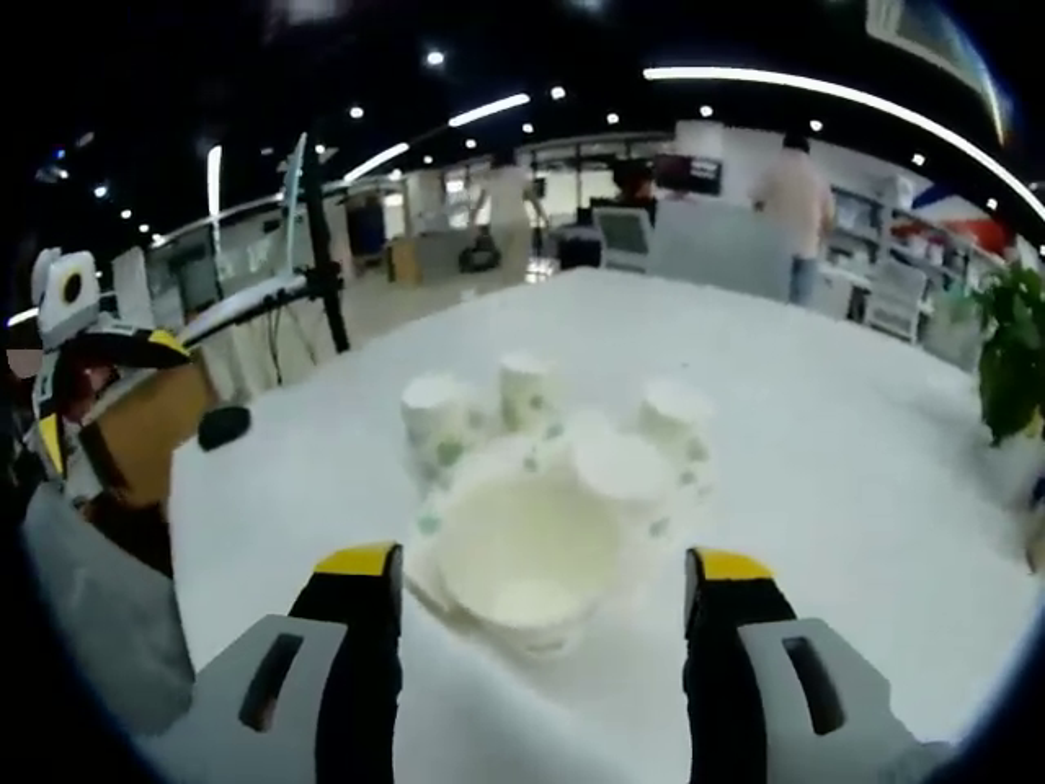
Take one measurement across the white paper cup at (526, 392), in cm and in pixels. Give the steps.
True span ~ 4.4 cm
Edge pixels: (500, 392), (559, 392)
Apparent span = 559 - 500 = 59 px
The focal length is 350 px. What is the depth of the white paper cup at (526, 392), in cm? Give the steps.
Depth = focal length * true span / apparent span = 350 * 4.4 / 59 = 26.1 cm
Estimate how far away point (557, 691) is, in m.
0.125
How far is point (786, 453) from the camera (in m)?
0.262
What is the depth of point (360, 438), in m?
0.320
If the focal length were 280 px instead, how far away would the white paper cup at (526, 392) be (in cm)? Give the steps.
Depth = focal length * true span / apparent span = 280 * 4.4 / 59 = 20.9 cm
